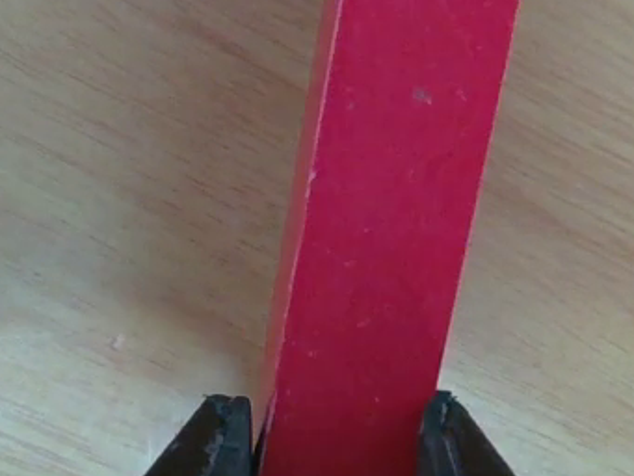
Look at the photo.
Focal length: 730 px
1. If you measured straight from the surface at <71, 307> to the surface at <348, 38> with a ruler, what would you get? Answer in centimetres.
approx. 6.5 centimetres
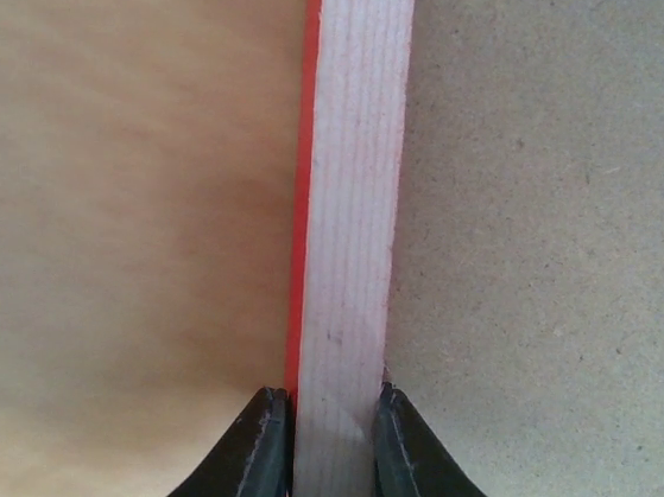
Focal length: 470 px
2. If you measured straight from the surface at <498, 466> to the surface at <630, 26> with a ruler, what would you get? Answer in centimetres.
approx. 11.4 centimetres
